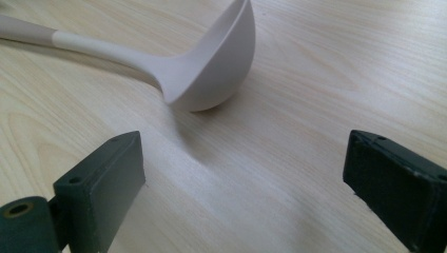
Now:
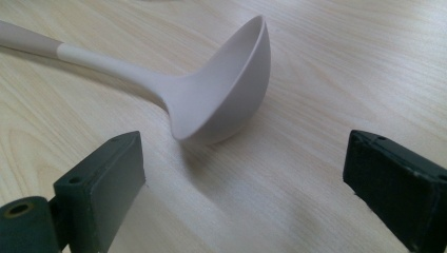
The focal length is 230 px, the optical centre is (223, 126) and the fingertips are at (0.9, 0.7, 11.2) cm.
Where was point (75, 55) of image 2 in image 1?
[70, 41]
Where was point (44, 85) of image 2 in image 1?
[41, 72]
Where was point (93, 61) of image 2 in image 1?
[87, 47]
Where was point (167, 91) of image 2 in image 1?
[159, 70]
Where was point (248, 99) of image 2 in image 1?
[231, 69]
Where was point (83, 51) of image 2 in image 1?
[77, 37]
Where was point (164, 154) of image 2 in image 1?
[159, 128]
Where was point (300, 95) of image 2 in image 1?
[287, 70]
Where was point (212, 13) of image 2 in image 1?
[201, 1]
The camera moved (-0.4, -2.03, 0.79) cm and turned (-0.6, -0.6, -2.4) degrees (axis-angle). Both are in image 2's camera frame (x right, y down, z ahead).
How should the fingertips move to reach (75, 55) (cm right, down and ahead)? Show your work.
In image 1: (70, 41)
Lens distortion: small
Corrected for the turn = (70, 41) rotated by (0.6, 0.6, 2.4) degrees = (77, 33)
Parallax in y = 33 − 55 = -22 px
Pixels from centre = 33 − 126 = -93 px
Depth = (focal length × move down − pixels from centre × move ahead) ÷ parallax = (230 × (-2.03) − (-93) × 0.79) ÷ (-22) = (-466.9 − (-73.47)) ÷ (-22) = -393.43 ÷ (-22) = 17.9 cm
Right of the camera = (x − centre x) × depth ÷ focal length = (75 − 223) × 17.9 ÷ 230 = -11.5 cm
Down from the camera = (y − centre y) × depth ÷ focal length = (55 − 126) × 17.9 ÷ 230 = -5.5 cm
From the fingertips = (right, down, depth) − fingertips = (-11.5, -5.5, 17.9) − (0.9, 0.7, 11.2) = (-12.4, -6.2, 6.7) cm
Is that point where the fingertips would close? no
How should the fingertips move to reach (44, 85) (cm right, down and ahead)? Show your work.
In image 1: (41, 72)
Lens distortion: small
Corrected for the turn = (41, 72) rotated by (0.6, 0.6, 2.4) degrees = (47, 62)
Parallax in y = 62 − 85 = -23 px
Pixels from centre = 62 − 126 = -64 px
Depth = (focal length × move down − pixels from centre × move ahead) ÷ parallax = (230 × (-2.03) − (-64) × 0.79) ÷ (-23) = (-466.9 − (-50.56)) ÷ (-23) = -416.34 ÷ (-23) = 18.1 cm
Right of the camera = (x − centre x) × depth ÷ focal length = (44 − 223) × 18.1 ÷ 230 = -14.1 cm
Down from the camera = (y − centre y) × depth ÷ focal length = (85 − 126) × 18.1 ÷ 230 = -3.2 cm
From the fingertips = (right, down, depth) − fingertips = (-14.1, -3.2, 18.1) − (0.9, 0.7, 11.2) = (-15.0, -3.9, 6.9) cm
Is that point where the fingertips would close? no
